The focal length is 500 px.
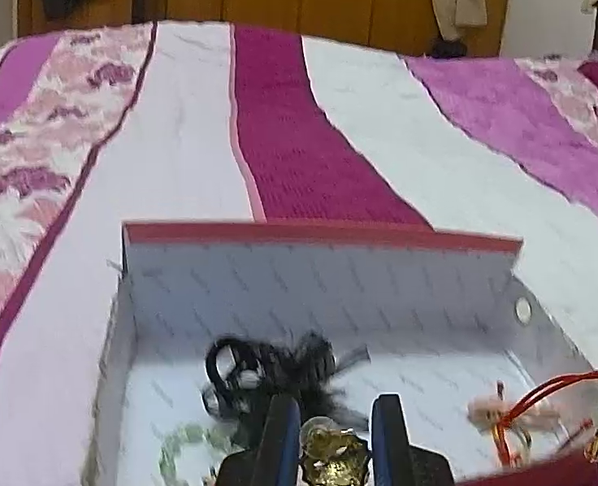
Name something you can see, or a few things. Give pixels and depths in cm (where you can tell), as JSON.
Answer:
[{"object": "peach-coloured bow clip", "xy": [493, 411], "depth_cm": 27.8}, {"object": "pale green bead bracelet", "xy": [182, 440]}, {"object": "gold filigree brooch", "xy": [332, 464], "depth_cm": 11.3}, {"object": "quilted bedspread", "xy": [184, 158], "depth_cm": 65.4}, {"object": "black ribbon hair tie", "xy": [275, 370]}]

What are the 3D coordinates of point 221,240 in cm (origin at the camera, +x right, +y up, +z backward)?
(-4.7, 0.2, -30.2)

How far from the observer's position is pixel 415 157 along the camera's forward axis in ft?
2.461

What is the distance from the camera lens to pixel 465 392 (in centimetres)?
30.4

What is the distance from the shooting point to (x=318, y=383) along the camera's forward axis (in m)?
0.265

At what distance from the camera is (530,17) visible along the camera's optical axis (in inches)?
91.11

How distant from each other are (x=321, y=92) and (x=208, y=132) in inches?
15.58

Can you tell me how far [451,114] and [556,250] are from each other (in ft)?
2.068

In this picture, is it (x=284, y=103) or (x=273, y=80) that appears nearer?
(x=284, y=103)

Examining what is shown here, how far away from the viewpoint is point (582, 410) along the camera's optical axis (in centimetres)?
25.9

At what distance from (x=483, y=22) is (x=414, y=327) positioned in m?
2.667

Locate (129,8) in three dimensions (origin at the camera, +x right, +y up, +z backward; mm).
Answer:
(-1015, 1407, -2626)

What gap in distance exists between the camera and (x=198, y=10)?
8.244 ft

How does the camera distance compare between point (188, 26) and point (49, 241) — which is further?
point (188, 26)

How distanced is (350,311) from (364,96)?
835 millimetres

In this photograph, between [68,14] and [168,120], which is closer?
[168,120]

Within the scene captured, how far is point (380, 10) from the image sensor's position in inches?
97.81

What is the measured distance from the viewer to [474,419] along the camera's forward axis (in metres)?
0.279
